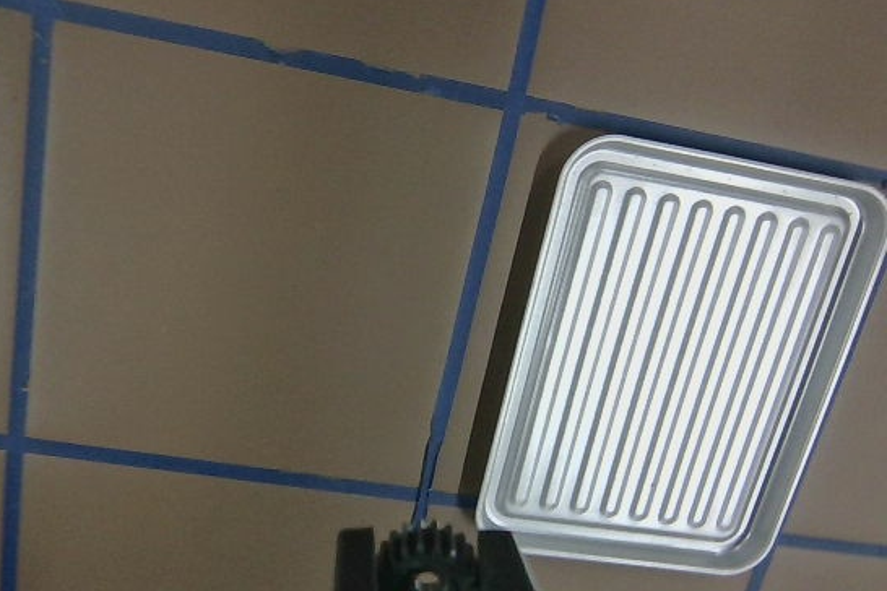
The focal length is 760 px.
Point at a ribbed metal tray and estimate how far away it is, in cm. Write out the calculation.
Location: (704, 283)
Endpoints: (635, 561), (735, 160)
Size in the image = √((735 - 635)² + (561 - 160)²) = 413 px
Physical size ≈ 25.6 cm
Distance from the camera = focal length × physical size / size in the image = 760 × 25.6 / 413 = 47.1 cm
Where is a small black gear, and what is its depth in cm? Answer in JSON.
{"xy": [426, 562], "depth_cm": 14.8}
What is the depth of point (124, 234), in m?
0.405
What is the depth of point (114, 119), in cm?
38.7
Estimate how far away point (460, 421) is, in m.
0.454
